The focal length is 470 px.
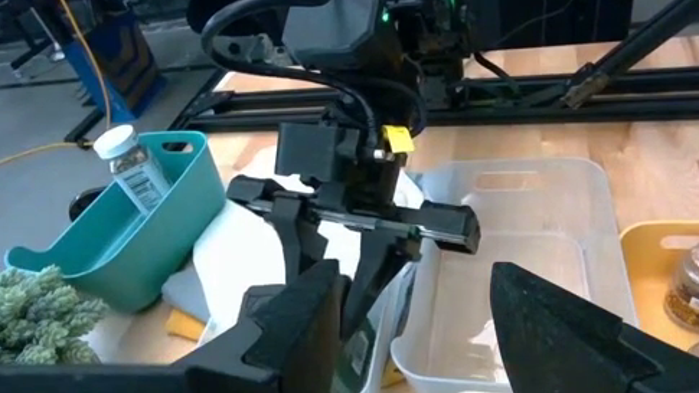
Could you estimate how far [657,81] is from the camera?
514mm

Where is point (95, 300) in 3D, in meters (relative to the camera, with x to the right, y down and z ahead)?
(-0.221, 0.091, 0.409)

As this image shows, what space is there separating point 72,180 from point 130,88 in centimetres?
67.8

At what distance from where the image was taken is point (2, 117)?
3.400 meters

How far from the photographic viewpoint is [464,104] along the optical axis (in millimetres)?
563

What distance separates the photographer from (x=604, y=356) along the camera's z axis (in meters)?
0.062

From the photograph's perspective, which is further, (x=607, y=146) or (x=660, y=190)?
(x=607, y=146)

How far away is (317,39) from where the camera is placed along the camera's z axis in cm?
25.3

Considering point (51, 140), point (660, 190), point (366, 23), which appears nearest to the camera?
point (366, 23)

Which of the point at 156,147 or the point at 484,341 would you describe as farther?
the point at 156,147

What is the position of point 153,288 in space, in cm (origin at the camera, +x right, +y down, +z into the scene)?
(-18.9, 8.9, 45.4)

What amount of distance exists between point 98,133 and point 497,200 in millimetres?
2952

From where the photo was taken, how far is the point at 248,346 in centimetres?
6.5

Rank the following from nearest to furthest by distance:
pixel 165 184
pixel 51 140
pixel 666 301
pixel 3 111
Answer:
pixel 666 301 → pixel 165 184 → pixel 51 140 → pixel 3 111

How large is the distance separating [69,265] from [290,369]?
0.530m

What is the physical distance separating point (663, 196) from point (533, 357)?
421 mm

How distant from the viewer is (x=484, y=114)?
54.4cm

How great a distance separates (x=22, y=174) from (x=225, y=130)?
8.568ft

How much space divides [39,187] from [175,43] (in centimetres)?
160.7

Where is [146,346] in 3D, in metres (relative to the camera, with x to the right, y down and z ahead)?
(-0.188, 0.139, 0.433)

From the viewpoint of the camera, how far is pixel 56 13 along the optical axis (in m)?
2.382

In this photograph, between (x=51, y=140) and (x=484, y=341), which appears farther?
(x=51, y=140)

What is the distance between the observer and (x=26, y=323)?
0.333m
